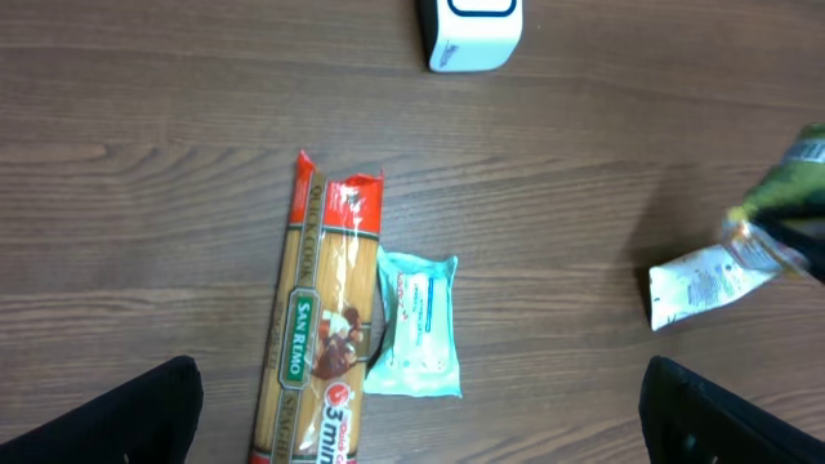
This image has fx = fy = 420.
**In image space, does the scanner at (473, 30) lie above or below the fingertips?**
Above

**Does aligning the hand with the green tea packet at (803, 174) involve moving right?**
Yes

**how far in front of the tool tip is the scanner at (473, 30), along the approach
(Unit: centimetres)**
36.8 centimetres

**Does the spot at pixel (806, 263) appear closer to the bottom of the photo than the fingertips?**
No

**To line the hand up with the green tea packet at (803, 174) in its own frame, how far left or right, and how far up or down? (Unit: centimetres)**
Right 30.4 centimetres, then down 2.9 centimetres

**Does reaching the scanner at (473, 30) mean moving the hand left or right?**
Right

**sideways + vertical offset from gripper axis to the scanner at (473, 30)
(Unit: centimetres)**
Right 5.6 centimetres, then up 7.1 centimetres

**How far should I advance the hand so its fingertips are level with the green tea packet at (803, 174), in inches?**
9.5 inches

